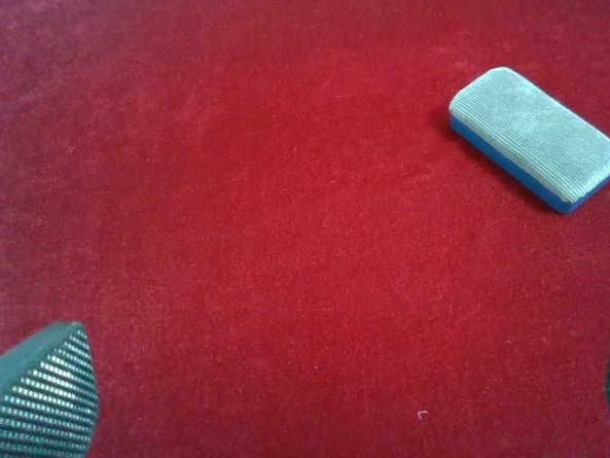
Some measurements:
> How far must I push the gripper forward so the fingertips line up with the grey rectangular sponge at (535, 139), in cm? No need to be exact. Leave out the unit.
29
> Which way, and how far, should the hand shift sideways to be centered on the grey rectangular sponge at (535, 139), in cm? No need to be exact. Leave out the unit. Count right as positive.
+13
